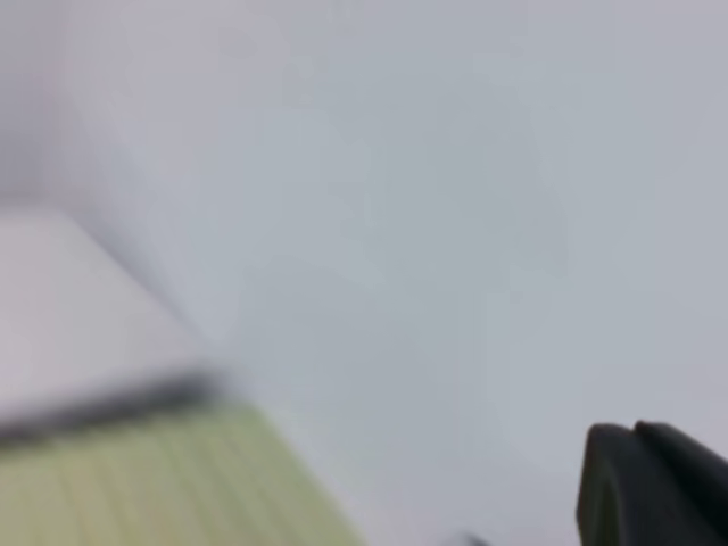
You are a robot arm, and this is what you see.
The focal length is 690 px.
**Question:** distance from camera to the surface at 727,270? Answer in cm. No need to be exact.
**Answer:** 30 centimetres

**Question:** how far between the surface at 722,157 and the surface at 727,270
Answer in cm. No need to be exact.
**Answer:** 5 centimetres

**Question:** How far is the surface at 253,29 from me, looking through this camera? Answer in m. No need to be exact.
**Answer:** 0.50 metres

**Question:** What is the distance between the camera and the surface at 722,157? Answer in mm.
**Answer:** 292 millimetres

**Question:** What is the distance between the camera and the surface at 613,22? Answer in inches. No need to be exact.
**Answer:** 12 inches

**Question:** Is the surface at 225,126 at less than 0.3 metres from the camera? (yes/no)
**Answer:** No

